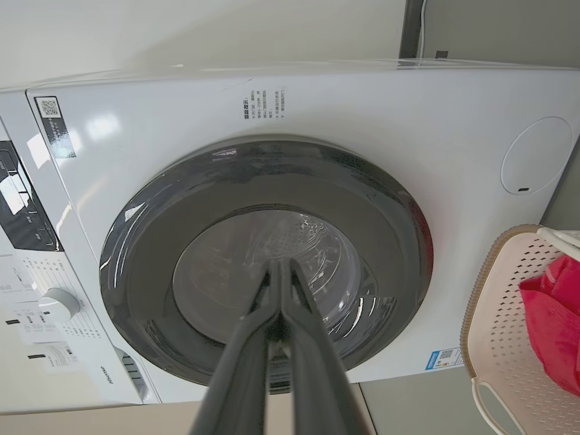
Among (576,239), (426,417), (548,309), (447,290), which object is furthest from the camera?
(426,417)

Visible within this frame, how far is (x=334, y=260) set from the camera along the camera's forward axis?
502 mm

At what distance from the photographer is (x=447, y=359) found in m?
0.667

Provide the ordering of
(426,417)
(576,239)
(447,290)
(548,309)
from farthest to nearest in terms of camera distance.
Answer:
(426,417)
(447,290)
(548,309)
(576,239)

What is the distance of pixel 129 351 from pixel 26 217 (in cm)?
29.9

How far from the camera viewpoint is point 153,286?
420mm

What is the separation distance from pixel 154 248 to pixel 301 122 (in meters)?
0.250

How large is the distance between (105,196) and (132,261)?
9.4cm

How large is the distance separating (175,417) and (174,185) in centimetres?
157.3

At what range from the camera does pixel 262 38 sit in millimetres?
849

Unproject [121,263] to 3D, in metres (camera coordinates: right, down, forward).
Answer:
(-0.224, 0.060, 0.380)

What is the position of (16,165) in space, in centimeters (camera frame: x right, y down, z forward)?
(-35.2, -6.8, 36.3)

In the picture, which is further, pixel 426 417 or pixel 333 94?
pixel 426 417

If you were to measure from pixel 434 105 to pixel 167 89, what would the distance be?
326 mm

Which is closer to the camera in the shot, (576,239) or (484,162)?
(576,239)

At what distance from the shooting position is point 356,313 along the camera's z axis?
521 mm

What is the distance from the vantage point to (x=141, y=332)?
0.448 m

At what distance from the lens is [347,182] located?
0.375 m

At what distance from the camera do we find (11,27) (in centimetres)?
74.5

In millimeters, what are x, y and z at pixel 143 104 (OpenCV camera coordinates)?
(-168, -130, 341)

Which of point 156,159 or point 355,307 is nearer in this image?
point 156,159

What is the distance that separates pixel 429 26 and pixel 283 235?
76.4 centimetres

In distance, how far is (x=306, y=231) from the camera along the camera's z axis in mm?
476
